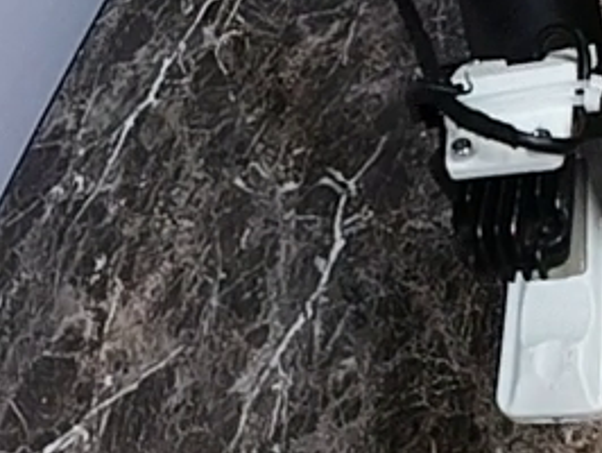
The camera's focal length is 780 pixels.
What distance is point <535, 87> from the camera at?
(A) 26.4 centimetres (B) 18.0 centimetres
Answer: A
What distance is point <548, 184> from the camera at?
(A) 82.2 centimetres (B) 22.2 centimetres (C) 11.5 centimetres (D) 42.7 centimetres
Answer: B
What distance is point <295, 82> from the camera at?
(A) 130.7 centimetres (B) 59.9 centimetres (C) 27.4 centimetres (D) 12.6 centimetres
Answer: B
What distance is point <433, 12> from the camera at?
(A) 56.7 centimetres (B) 90.3 centimetres
Answer: A
